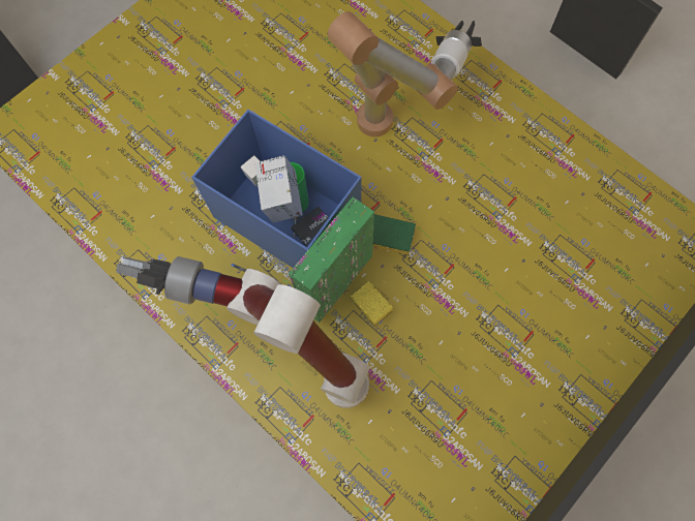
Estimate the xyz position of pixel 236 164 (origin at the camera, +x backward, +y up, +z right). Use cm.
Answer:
(-153.5, 22.4, -26.0)

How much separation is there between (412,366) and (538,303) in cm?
33.4

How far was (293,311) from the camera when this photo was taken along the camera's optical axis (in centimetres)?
98.6

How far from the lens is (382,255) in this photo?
5.108 feet

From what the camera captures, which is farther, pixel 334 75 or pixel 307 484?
pixel 307 484

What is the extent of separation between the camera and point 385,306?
4.862ft

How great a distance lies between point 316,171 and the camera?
1496mm

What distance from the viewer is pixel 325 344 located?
1.116m

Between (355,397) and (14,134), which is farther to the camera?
(14,134)

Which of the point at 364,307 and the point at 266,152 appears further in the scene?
the point at 266,152

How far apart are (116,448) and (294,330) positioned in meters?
1.298

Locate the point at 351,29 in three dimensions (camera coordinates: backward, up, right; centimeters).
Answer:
(-126.3, 44.9, 0.7)

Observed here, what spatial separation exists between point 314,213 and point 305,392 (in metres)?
0.424

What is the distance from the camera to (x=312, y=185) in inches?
62.77

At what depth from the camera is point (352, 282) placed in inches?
60.49

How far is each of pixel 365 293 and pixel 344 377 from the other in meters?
0.280

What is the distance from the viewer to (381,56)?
132.4 cm

